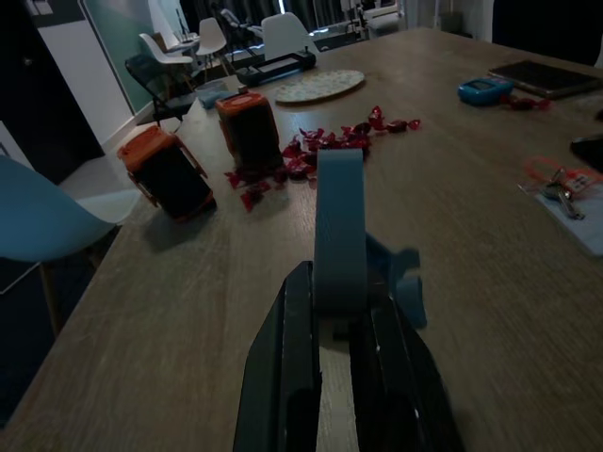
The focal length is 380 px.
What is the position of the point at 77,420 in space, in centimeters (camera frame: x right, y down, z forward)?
(-14.7, 12.8, 24.5)

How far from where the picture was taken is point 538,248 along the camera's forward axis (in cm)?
27.3

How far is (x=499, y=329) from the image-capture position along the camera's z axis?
0.226 meters

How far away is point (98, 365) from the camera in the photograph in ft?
0.919

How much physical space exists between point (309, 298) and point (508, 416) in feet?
0.530

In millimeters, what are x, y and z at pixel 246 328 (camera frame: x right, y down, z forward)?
(-41, 75, 278)

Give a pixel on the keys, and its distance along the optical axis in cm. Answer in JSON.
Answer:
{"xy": [558, 185], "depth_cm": 31.6}

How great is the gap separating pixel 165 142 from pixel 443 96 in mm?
414

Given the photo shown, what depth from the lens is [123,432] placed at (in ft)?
0.759

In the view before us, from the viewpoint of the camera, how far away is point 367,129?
1.658 feet

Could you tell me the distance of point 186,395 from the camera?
9.59 inches

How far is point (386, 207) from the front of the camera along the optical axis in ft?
1.179

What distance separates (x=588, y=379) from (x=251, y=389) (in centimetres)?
20.4

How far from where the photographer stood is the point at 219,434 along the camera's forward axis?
0.714 ft

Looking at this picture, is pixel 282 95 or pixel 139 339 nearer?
pixel 139 339

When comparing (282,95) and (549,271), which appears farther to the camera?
(282,95)

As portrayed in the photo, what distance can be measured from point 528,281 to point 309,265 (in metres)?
0.211
